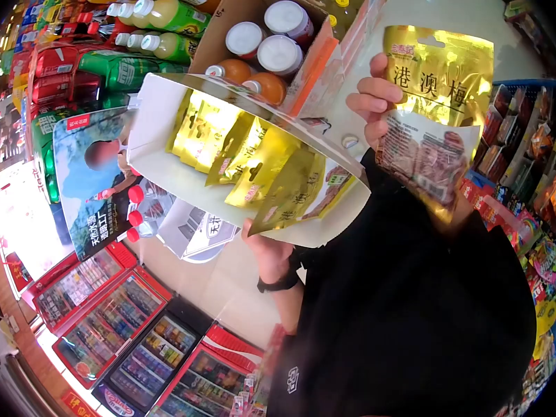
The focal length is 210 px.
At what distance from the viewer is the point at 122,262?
99.01 inches

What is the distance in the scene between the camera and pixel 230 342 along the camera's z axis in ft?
7.977

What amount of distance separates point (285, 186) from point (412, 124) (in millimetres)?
127

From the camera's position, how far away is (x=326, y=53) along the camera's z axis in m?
0.457

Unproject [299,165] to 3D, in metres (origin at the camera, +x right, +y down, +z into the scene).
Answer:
(0.018, -0.038, 0.183)

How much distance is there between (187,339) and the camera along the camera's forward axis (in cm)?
225.3

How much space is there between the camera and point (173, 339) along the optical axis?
221.5 centimetres

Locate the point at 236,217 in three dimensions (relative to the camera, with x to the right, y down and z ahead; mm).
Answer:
(-48, 10, 249)

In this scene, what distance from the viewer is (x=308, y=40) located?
340 millimetres

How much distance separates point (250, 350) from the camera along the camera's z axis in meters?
2.427

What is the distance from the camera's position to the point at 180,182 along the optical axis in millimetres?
236

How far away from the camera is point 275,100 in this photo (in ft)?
1.223

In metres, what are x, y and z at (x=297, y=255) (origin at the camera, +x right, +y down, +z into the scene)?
(0.032, 0.078, 0.344)
